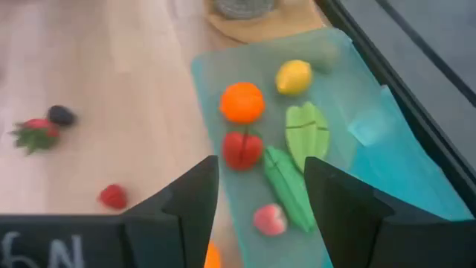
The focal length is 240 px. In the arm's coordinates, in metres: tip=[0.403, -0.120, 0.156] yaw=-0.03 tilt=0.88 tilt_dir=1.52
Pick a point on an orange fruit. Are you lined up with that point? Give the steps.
Orange fruit: at (242, 102)
Going straight down, the gripper lands at: (244, 227)
Error right in the image ≈ -0.004 m
Error up in the image ≈ 0.127 m
Image right, in the arm's axes = (cos(yaw), sin(yaw)) = (cos(-0.03), sin(-0.03)) = (1.000, -0.030)
Image up, in the arm's axes = (-sin(yaw), cos(yaw)) = (0.030, 1.000)
Move = error right · image right + error up · image up = -0.004 · (1.000, -0.030) + 0.127 · (0.030, 1.000) = (0.000, 0.127) m
New position = tip + move = (0.403, -0.120) + (0.000, 0.127) = (0.403, 0.007) m
Length of the move = √(0.000² + 0.127²) = 0.127 m
Lined up (within 0.02 m)? 0.127 ≥ 0.02, so no
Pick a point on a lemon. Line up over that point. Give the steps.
Lemon: at (293, 77)
Going straight down, the gripper lands at: (244, 227)
Error right in the image ≈ 0.059 m
Error up in the image ≈ 0.163 m
Image right, in the arm's axes = (cos(yaw), sin(yaw)) = (cos(-0.03), sin(-0.03)) = (1.000, -0.030)
Image up, in the arm's axes = (-sin(yaw), cos(yaw)) = (0.030, 1.000)
Move = error right · image right + error up · image up = 0.059 · (1.000, -0.030) + 0.163 · (0.030, 1.000) = (0.064, 0.161) m
New position = tip + move = (0.403, -0.120) + (0.064, 0.161) = (0.467, 0.041) m
Length of the move = √(0.064² + 0.161²) = 0.173 m
Lined up before moving (within 0.02 m)? 0.173 ≥ 0.02, so no
